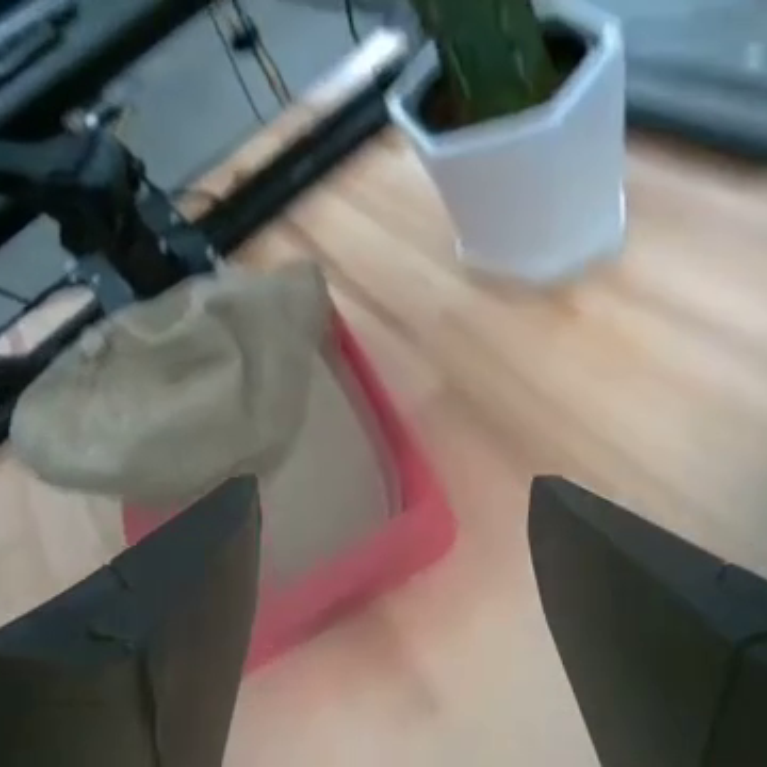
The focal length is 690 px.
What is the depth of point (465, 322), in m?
0.51
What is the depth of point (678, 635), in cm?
6.8
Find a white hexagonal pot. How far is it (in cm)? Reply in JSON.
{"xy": [523, 169], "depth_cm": 41.1}
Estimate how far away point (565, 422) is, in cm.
42.4
